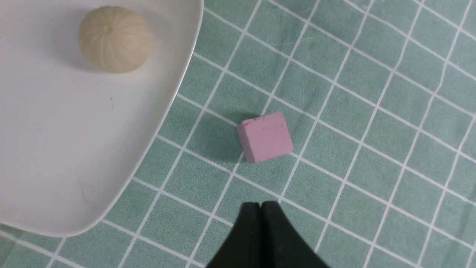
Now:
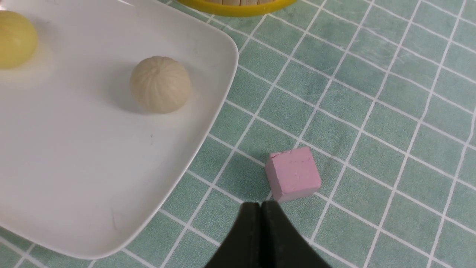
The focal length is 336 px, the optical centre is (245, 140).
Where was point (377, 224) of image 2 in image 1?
[342, 177]
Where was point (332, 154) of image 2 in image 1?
[304, 110]
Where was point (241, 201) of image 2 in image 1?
[213, 163]
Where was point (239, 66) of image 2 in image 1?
[205, 9]
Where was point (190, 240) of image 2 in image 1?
[165, 204]
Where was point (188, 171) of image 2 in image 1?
[156, 136]
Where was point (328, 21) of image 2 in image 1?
out of view
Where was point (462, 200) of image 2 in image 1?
[423, 150]
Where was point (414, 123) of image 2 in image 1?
[387, 73]
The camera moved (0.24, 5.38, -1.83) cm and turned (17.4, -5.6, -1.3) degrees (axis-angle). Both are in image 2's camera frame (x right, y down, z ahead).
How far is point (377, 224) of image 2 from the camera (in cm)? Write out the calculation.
Match in image 1: (342, 177)
Lens distortion: small
With the camera's turn undone = (342, 177) rotated by (-17.4, 5.6, 1.3) degrees = (387, 294)
Shift in y = 294 − 224 = 70 px
Pixels from centre = 294 − 140 = 154 px
Depth = (focal length × move down − pixels from centre × move ahead) / shift = (336 × 5.38 − 154 × (-1.83)) / 70 = (1807.68 − (-281.82)) / 70 = 2089.5 / 70 = 29.9 cm
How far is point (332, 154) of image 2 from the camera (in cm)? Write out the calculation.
Match in image 1: (304, 110)
Lens distortion: small
With the camera's turn undone = (304, 110) rotated by (-17.4, 5.6, 1.3) degrees = (340, 216)
Shift in y = 216 − 154 = 62 px
Pixels from centre = 216 − 140 = 76 px
Depth = (focal length × move down − pixels from centre × move ahead) / shift = (336 × 5.38 − 76 × (-1.83)) / 62 = (1807.68 − (-139.08)) / 62 = 1946.76 / 62 = 31.4 cm
